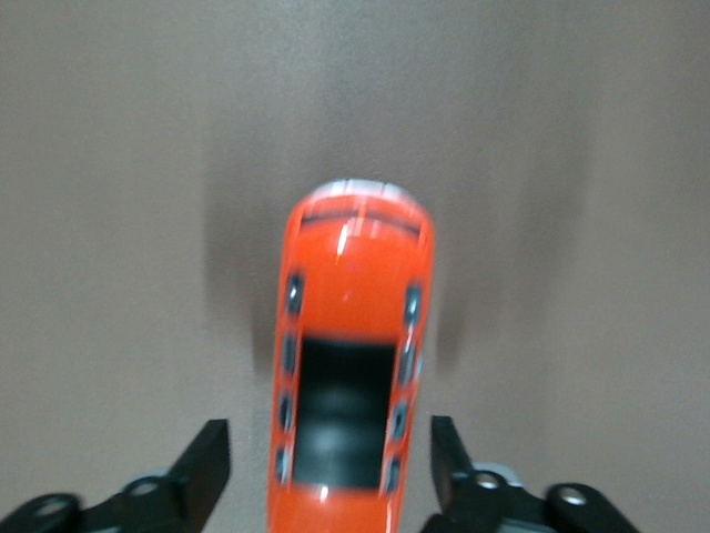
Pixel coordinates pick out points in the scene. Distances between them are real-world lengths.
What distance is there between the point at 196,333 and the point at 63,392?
61 millimetres

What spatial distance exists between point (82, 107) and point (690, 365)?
0.817 ft

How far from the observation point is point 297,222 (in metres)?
0.142

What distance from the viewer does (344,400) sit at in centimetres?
14.1

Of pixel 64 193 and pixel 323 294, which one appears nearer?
pixel 323 294

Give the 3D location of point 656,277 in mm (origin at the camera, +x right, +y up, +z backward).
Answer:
(113, -2, -162)

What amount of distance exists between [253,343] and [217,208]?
5.3cm

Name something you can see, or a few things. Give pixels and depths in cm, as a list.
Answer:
- bus [350,378]: 14.0 cm

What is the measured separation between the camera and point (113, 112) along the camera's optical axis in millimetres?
154

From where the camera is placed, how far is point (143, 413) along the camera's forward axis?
172mm

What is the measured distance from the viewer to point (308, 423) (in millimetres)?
142

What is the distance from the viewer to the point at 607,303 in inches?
6.43

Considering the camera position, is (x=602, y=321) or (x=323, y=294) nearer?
(x=323, y=294)

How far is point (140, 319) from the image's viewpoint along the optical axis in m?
0.166

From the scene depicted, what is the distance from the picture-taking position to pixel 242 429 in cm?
17.2

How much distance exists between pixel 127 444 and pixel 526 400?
0.162 metres

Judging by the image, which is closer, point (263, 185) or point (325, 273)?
point (325, 273)

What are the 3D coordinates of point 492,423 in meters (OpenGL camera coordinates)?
(0.053, -0.061, -0.171)
